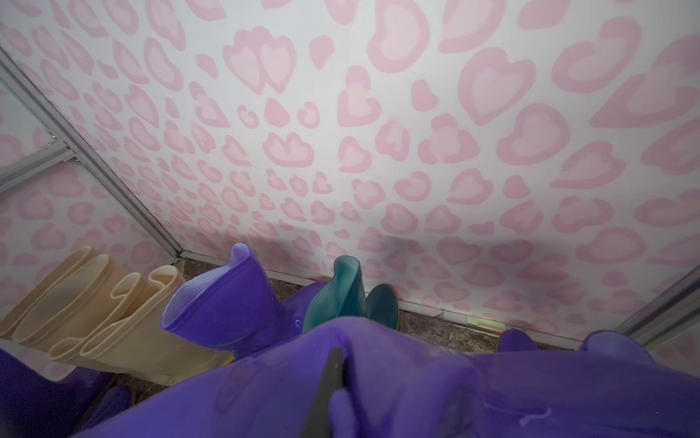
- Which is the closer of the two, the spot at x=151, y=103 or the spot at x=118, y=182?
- The spot at x=151, y=103
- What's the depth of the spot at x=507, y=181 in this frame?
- 0.337 m
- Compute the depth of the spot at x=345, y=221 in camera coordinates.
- 0.503 m
